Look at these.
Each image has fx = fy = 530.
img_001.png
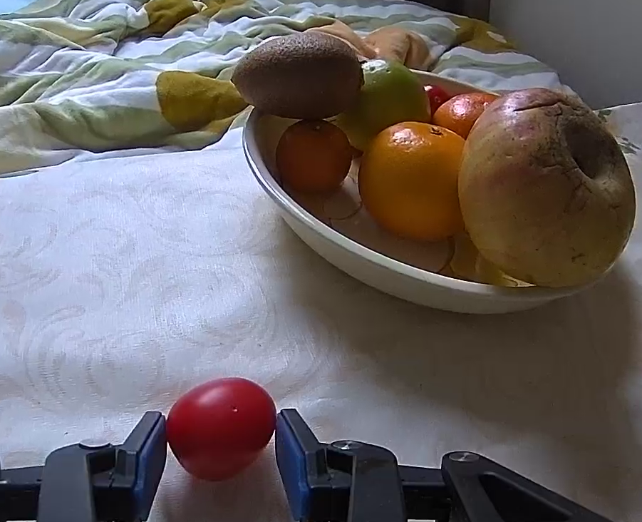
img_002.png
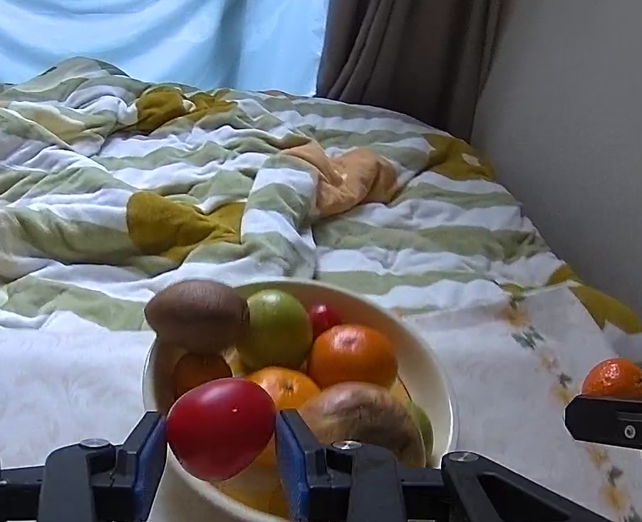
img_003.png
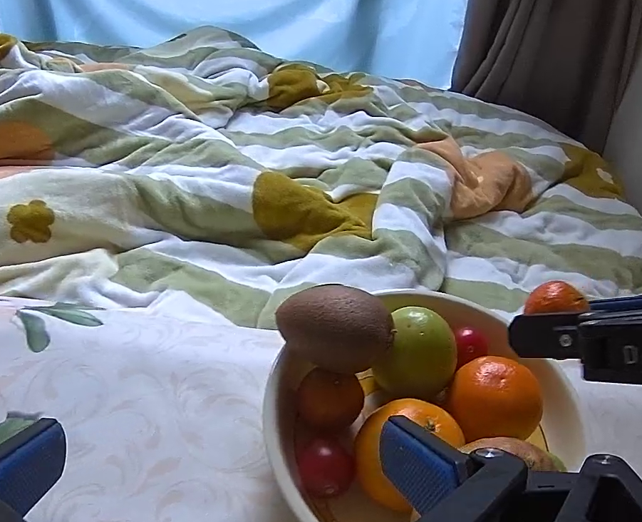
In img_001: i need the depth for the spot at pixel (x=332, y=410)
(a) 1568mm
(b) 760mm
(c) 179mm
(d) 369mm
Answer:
(c) 179mm
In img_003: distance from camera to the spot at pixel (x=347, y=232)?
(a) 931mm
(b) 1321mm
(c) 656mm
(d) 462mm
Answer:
(c) 656mm
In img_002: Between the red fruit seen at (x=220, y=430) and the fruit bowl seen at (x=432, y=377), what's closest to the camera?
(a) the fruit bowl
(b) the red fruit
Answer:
(b) the red fruit
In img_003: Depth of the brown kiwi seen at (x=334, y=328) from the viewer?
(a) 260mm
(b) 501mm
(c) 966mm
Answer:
(a) 260mm
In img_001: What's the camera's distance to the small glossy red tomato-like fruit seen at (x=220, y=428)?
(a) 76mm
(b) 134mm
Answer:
(b) 134mm
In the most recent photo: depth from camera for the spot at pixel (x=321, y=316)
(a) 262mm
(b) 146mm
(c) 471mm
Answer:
(a) 262mm
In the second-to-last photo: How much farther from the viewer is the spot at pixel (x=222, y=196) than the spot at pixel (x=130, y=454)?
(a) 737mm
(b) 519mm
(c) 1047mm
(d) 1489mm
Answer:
(a) 737mm
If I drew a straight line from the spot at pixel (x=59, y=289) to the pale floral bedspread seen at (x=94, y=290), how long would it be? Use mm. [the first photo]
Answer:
16mm.
